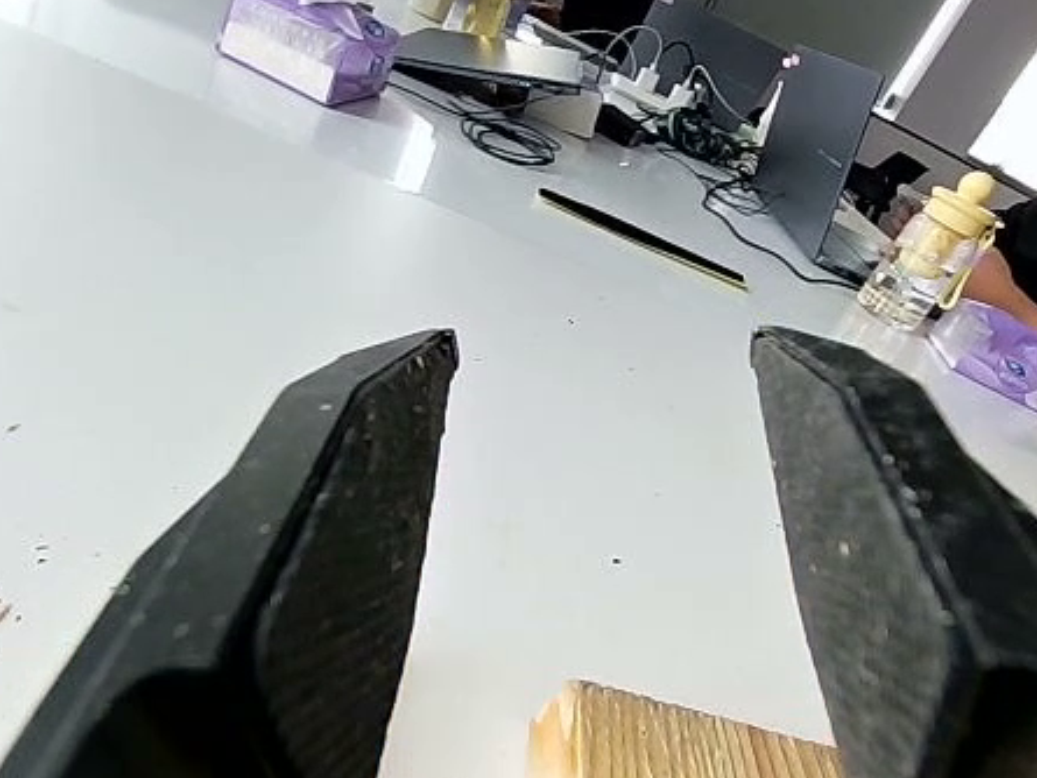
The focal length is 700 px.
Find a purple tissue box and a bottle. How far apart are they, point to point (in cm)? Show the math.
Purple tissue box: pixel (332, 52), depth ~ 55.9 cm
Bottle: pixel (942, 243), depth ~ 76.4 cm
Offset across the image ~ 60.1 cm
Depth offset = 76.4 - 55.9 = 20.5 cm
Distance = sqrt(offset across the image**2 + depth offset**2) = sqrt(60.1**2 + 20.5**2) = 63.5 cm
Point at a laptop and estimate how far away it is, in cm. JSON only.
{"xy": [823, 98], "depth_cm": 93.8}
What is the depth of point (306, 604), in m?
0.06
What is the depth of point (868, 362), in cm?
7.7
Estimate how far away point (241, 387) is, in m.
0.26
